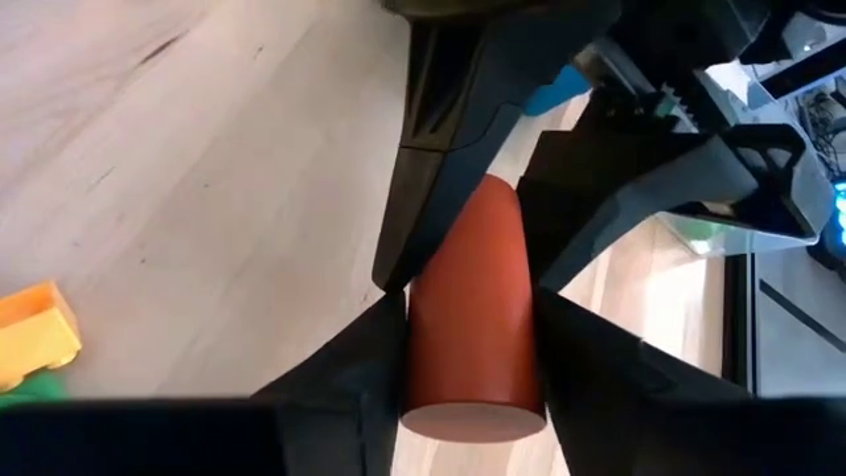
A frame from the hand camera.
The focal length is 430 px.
1. gripper too close to the orange block near (x=40, y=332). which way should it move sideways, left or right?
[A] right
[B] left
[A]
2. The orange cylinder is the target. Which way does the orange block near (x=40, y=332) have to move in the image to reach it, right or left?
[A] left
[B] right
[B]
3. i need to know: does the orange block near (x=40, y=332) go farther from the camera or closer to the camera when it's moved to the orange cylinder?
[A] closer
[B] farther
[A]
4. Should the gripper move down or up in the image to line up with the orange block near (x=40, y=332)?
[A] up
[B] down
[B]
